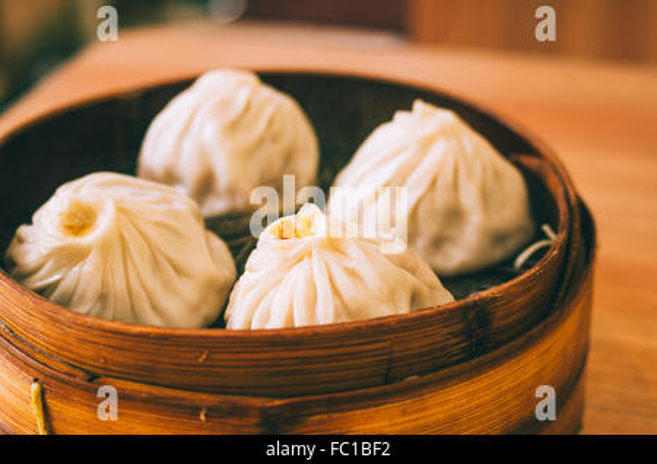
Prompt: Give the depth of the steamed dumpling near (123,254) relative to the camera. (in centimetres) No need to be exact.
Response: 27 centimetres

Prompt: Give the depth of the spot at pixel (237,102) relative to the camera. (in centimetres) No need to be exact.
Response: 34 centimetres

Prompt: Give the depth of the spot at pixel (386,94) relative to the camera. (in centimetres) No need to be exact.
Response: 35 centimetres

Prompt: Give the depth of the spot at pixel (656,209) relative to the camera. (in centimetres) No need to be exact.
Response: 38 centimetres

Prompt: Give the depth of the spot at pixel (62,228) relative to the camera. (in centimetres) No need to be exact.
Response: 27 centimetres

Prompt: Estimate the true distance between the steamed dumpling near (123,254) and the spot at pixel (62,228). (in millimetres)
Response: 17 millimetres

